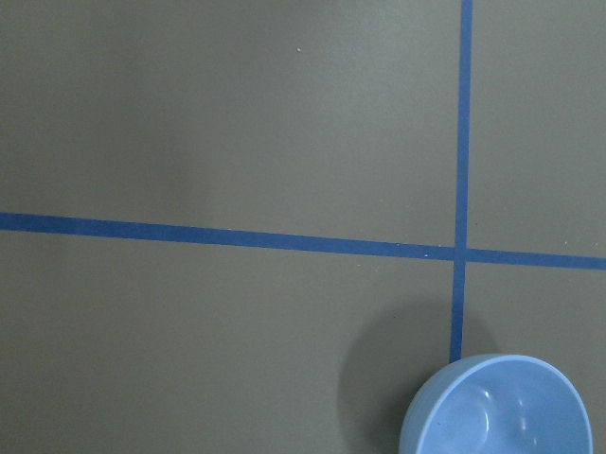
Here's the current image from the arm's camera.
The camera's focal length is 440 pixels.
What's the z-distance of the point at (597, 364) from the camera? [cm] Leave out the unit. 36.4
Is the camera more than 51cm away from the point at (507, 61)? No
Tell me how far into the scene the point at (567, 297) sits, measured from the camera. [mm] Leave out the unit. 357
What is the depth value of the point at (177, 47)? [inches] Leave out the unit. 10.9
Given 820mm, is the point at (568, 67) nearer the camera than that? Yes
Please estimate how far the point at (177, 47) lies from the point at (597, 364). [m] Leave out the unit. 0.406
